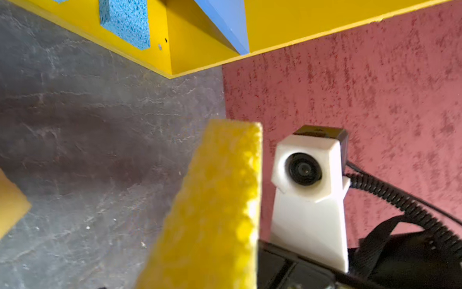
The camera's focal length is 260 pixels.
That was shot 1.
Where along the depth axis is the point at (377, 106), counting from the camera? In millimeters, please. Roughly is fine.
666 millimeters
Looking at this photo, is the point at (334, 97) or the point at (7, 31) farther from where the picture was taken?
the point at (334, 97)
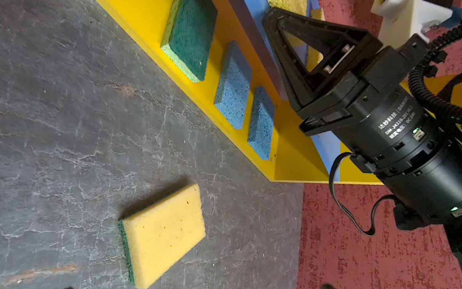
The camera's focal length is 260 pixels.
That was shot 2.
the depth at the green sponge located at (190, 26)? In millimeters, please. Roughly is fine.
327 millimeters
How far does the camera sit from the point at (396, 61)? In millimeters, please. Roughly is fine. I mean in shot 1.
659 millimeters
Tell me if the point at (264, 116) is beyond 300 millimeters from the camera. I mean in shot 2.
yes
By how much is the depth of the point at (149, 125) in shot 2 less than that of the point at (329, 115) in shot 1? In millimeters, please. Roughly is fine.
399 millimeters
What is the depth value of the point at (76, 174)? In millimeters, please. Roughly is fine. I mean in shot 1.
245 millimeters
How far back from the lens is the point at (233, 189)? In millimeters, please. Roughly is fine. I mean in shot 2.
469 millimeters
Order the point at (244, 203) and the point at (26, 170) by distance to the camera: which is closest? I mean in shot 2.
the point at (26, 170)
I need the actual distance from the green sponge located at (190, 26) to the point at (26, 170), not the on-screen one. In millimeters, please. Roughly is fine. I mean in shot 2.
239 millimeters
